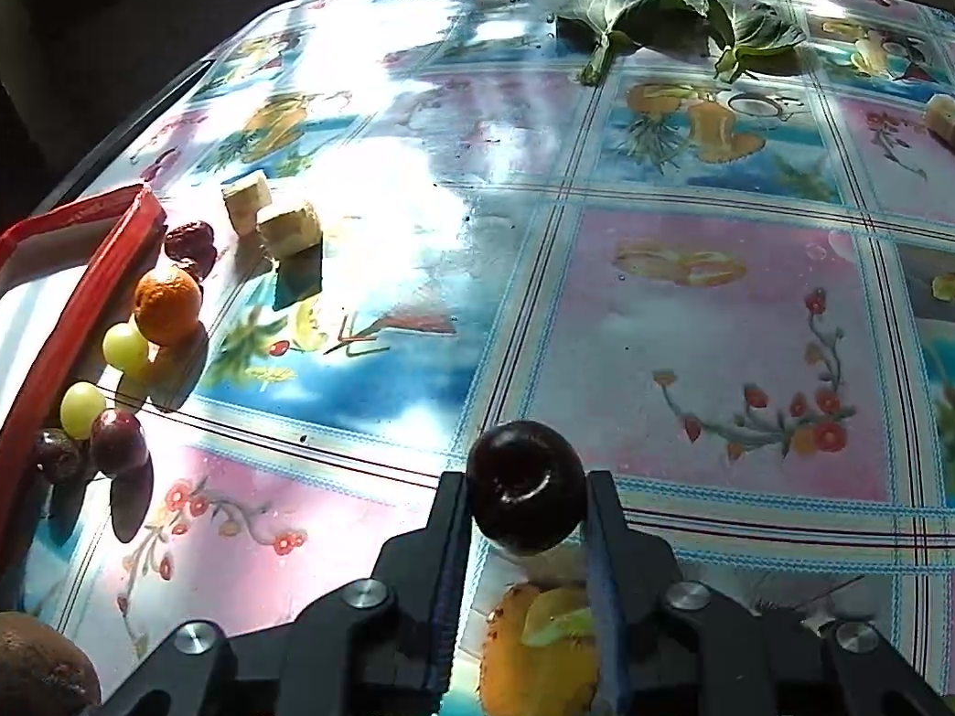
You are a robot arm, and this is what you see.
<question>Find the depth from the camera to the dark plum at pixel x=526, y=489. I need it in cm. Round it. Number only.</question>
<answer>11</answer>
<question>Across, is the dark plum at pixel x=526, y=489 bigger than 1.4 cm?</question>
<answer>Yes</answer>
